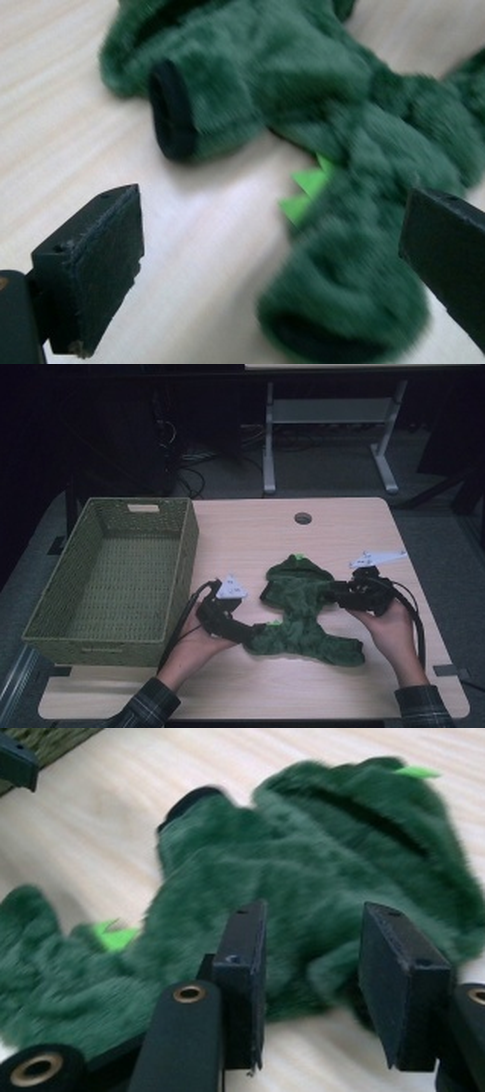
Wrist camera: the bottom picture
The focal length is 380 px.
Operator: Need depth of pixel (454, 835) from the camera. (in m) Answer in JSON.
Robot: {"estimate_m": 0.181}
Operator: Q: distance between pixel (119, 1015) and pixel (307, 1055), in m? Answer in JSON.
Robot: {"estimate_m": 0.083}
Operator: In three-dimensional space, how far apart are pixel (243, 760) and pixel (454, 835), in m? Answer in JSON.
Robot: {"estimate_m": 0.160}
Operator: Find the distance between pixel (156, 758) and the camera. (in m) Answer in JSON.
Robot: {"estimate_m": 0.301}
Operator: Is pixel (119, 1015) more in the foreground than pixel (243, 760)? Answer in JSON.
Robot: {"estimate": true}
